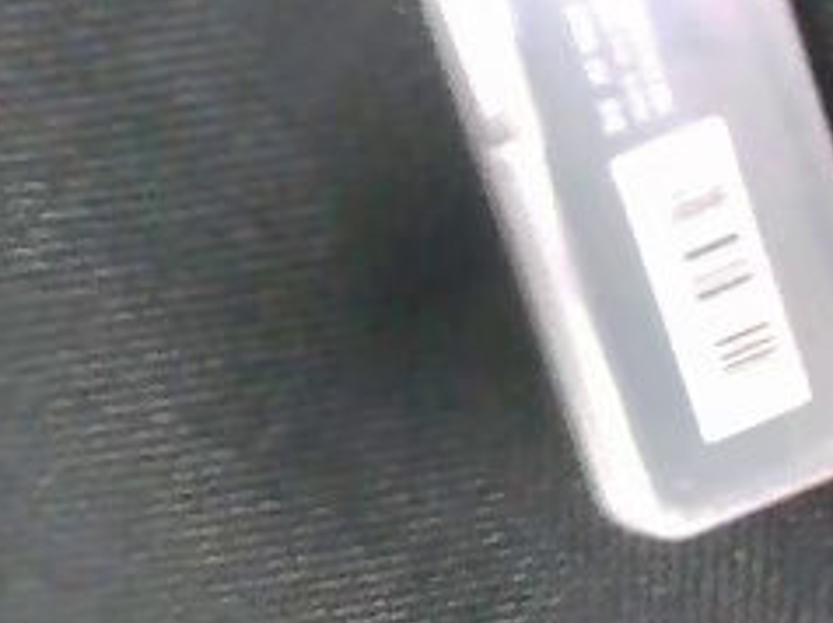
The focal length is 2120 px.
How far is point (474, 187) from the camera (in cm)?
24.3
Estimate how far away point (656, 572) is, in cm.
25.6
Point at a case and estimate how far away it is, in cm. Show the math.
Pixel: (624, 124)
Endpoints: (475, 149), (800, 39)
Span in the image = √((800 - 475)² + (149 - 39)²) = 343 px
True span ≈ 3.7 cm
Distance from the camera = focal length · true span / span in the image = 2120 · 3.7 / 343 = 22.9 cm
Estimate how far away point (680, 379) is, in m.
0.24
